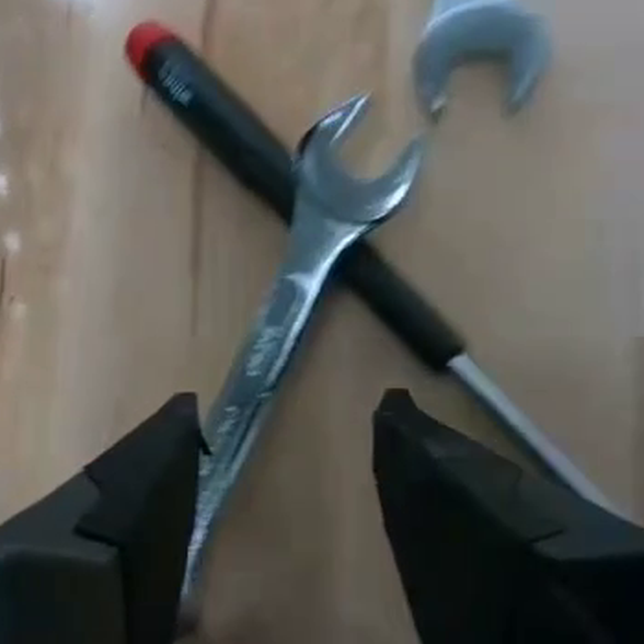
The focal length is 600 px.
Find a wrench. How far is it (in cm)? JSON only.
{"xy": [483, 26], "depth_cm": 12.1}
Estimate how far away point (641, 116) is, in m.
0.11
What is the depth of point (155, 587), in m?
0.07
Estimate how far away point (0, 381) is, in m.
0.17
